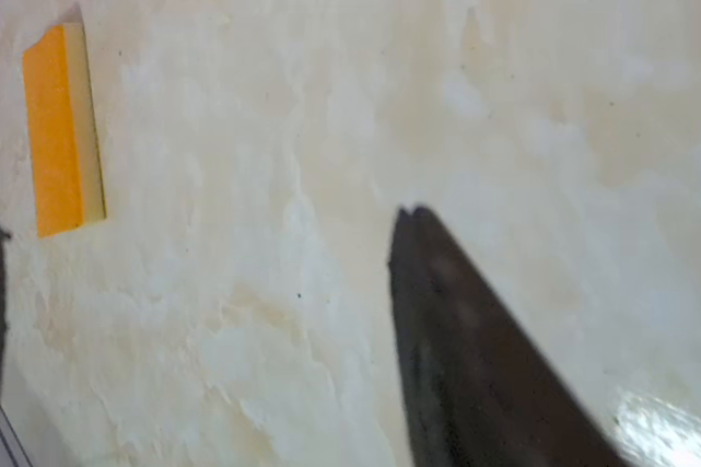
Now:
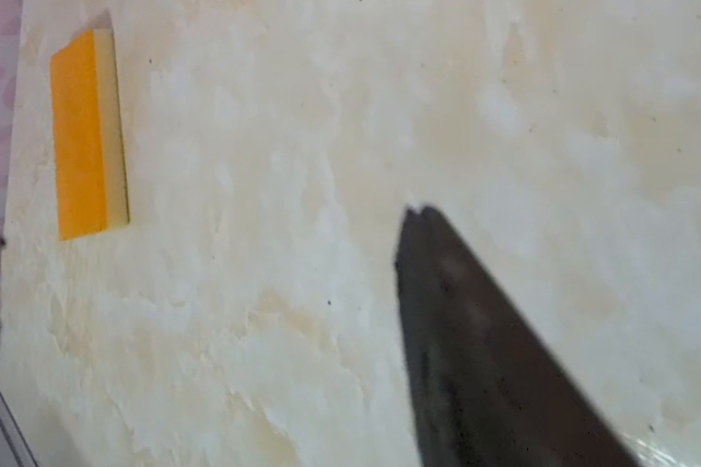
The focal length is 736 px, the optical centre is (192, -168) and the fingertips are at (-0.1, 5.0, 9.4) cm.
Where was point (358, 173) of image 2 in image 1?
[323, 164]
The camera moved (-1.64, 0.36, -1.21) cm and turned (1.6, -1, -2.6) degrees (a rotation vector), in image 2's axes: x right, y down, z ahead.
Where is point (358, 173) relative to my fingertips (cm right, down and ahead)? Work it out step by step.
Match in image 1: (323, 164)
Lens distortion: small
Corrected for the turn = (323, 164) rotated by (-1.6, 1, 2.6) degrees = (322, 196)
Disparity in x = 322 - 358 = -36 px
Pixels from centre = 322 - 192 = 130 px
Depth = (focal length * move right - pixels from centre * move ahead) / disparity = (736 * (-1.64) - 130 * (-1.21)) / (-36) = (-1207.04 - (-157.3)) / (-36) = -1049.74 / (-36) = 29.2 cm
Right of the camera ≈ 6.6 cm
Down from the camera ≈ 12.7 cm
From the fingertips = (right, down, depth) - fingertips = (6.6, 12.7, 29.2) - (-0.1, 5.0, 9.4) = (6.7, 7.7, 19.8) cm
Would closing now pinch that exact spot? no
